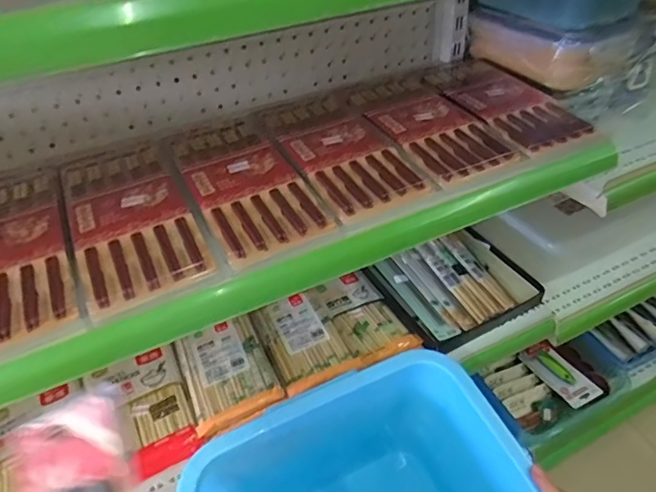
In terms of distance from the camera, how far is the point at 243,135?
2.049 feet

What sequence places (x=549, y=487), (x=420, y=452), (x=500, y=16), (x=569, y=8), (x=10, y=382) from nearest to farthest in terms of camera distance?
(x=10, y=382) → (x=549, y=487) → (x=569, y=8) → (x=500, y=16) → (x=420, y=452)

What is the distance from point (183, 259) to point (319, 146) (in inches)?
8.49

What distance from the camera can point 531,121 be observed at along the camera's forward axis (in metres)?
0.601

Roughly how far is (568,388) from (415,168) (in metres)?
0.729

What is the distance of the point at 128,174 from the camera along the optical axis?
57.1cm

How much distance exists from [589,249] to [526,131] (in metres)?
0.584

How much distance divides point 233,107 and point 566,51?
0.459 meters

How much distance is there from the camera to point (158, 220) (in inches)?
19.74

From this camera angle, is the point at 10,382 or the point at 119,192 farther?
the point at 119,192

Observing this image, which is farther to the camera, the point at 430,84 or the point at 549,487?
the point at 430,84

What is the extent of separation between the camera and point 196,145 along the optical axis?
0.609 m

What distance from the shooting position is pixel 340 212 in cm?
50.0

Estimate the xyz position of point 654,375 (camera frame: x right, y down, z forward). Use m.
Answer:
(0.799, 0.317, 1.163)

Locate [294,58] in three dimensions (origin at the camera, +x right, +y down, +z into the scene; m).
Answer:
(-0.048, -0.271, 0.717)

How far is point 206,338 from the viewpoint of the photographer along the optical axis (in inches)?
29.41

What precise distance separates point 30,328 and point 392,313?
0.507 m

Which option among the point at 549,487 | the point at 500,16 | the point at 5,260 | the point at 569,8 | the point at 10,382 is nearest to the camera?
the point at 10,382

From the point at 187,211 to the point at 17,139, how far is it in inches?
11.51

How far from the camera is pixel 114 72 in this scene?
63.7 centimetres

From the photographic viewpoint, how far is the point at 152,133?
0.689 meters

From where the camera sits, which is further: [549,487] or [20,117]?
[20,117]

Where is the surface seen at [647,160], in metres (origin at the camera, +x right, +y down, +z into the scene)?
(0.454, -0.121, 0.675)
